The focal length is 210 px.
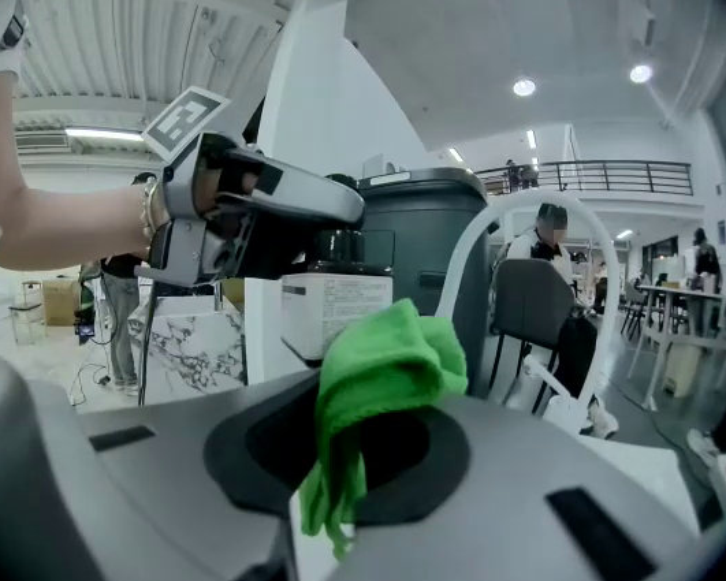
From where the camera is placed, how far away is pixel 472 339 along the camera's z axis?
57.4 cm

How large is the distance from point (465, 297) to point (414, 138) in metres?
3.049

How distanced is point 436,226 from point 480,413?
0.582m

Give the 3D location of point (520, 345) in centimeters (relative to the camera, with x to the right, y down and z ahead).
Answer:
(112.5, 40.7, 129.0)

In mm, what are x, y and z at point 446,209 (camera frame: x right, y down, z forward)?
(245, -230, 553)

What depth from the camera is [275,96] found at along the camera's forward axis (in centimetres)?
51.3

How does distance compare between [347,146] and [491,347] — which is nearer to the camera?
[491,347]

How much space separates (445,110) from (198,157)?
590.1 centimetres

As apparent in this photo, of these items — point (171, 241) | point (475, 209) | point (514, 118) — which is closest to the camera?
point (171, 241)

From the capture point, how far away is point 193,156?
9.0cm

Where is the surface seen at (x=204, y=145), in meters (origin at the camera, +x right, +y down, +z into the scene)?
(-0.105, -0.095, 0.095)

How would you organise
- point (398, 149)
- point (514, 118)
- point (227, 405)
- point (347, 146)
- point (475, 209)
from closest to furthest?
1. point (227, 405)
2. point (475, 209)
3. point (347, 146)
4. point (398, 149)
5. point (514, 118)

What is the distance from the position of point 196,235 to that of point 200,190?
32mm

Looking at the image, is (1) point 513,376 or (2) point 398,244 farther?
(1) point 513,376

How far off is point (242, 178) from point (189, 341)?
2.798 feet

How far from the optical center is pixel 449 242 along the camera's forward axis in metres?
0.560

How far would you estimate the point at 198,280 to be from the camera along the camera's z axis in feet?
0.412

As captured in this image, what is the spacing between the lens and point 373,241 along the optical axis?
0.667 meters

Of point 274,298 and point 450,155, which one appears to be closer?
point 274,298

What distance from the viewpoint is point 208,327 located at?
706mm

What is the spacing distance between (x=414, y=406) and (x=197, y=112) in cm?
21.4

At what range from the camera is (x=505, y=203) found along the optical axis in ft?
0.558

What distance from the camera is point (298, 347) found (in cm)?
11.9
